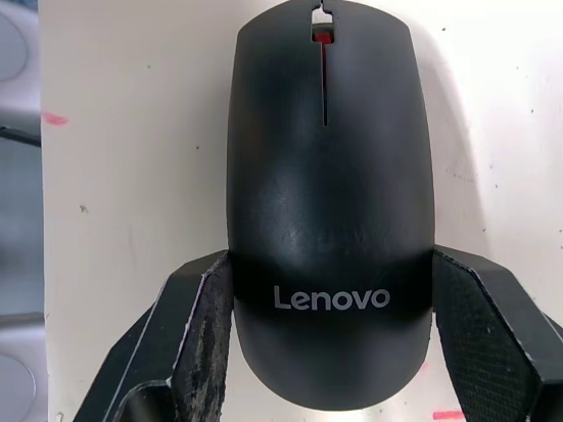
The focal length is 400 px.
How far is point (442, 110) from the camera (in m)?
0.132
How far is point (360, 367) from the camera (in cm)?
8.9
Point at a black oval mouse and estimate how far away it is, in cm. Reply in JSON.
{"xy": [329, 186], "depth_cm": 8.9}
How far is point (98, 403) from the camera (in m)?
0.054
